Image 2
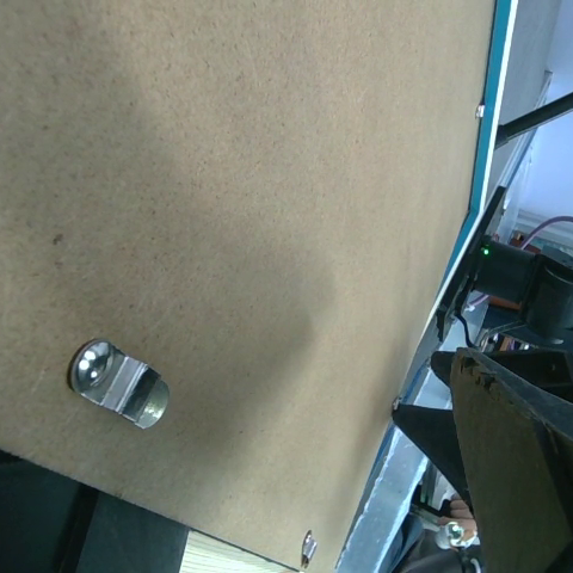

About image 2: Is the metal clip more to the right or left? left
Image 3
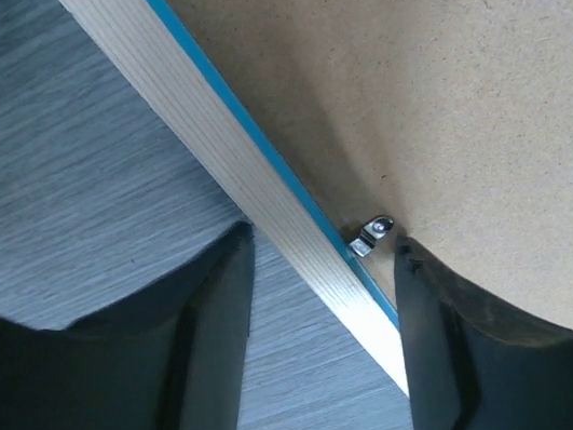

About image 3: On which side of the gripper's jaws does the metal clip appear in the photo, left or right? right
